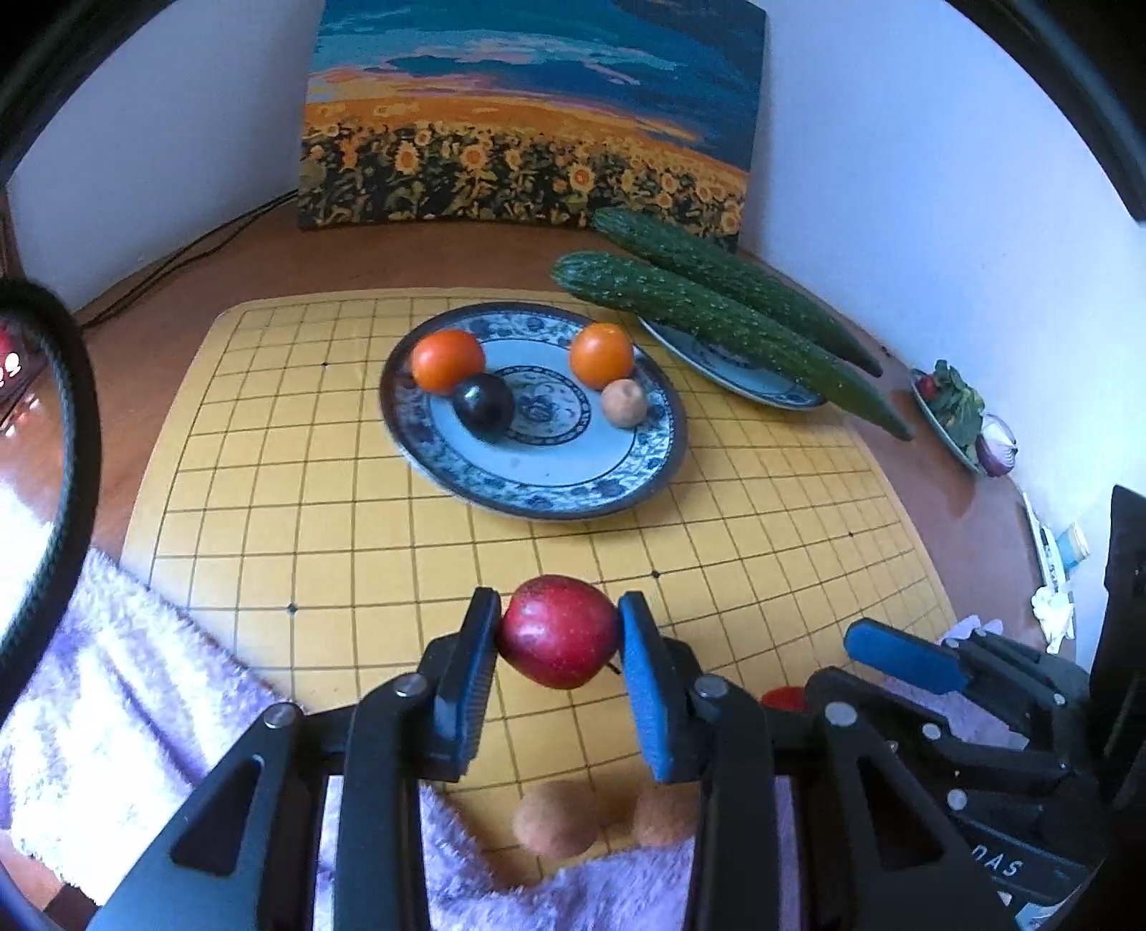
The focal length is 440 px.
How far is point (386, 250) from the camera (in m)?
0.299
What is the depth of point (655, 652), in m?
0.090
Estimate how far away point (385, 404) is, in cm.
17.6
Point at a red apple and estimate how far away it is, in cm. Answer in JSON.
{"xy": [559, 639], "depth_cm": 10.1}
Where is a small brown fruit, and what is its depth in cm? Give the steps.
Position in the image: (625, 403)
Edge pixels: (614, 381), (635, 428)
Apparent size = sqrt((635 - 614)^2 + (428 - 381)^2) = 51 px
Physical size ≈ 2.5 cm
Distance = focal length * physical size / apparent size = 440 * 2.5 / 51 = 21.6 cm
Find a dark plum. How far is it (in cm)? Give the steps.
Position in the image: (484, 405)
Edge pixels: (471, 377), (499, 432)
Apparent size = sqrt((499 - 471)^2 + (432 - 377)^2) = 62 px
Physical size ≈ 2.6 cm
Distance = focal length * physical size / apparent size = 440 * 2.6 / 62 = 18.5 cm
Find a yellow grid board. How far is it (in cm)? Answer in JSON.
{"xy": [753, 531], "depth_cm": 20.1}
